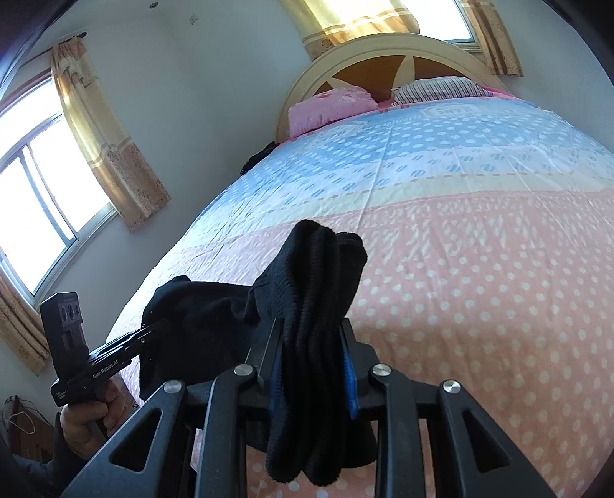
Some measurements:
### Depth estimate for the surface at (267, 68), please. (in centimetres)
142.8 cm from the camera.

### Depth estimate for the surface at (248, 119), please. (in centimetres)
182.8 cm from the camera.

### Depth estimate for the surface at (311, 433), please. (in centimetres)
8.8 cm from the camera.

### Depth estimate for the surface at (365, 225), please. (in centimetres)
35.3 cm from the camera.

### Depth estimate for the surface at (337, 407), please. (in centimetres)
9.3 cm from the camera.

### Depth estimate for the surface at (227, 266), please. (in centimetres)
46.3 cm from the camera.

